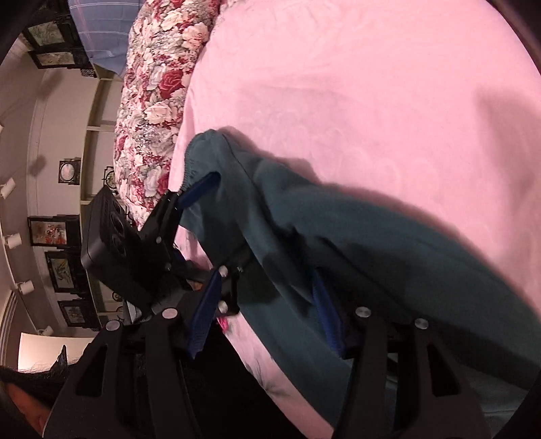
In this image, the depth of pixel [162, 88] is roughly 35.4 cm.
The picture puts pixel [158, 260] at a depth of 17.7 cm.
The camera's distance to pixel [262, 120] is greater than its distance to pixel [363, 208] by 8.4 cm.
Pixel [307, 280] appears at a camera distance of 12.6 cm.
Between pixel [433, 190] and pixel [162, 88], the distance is 50.5 cm.
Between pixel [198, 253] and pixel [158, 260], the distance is 11.0 cm.
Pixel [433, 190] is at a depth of 8.0 cm.
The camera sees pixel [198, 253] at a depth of 28.6 cm.
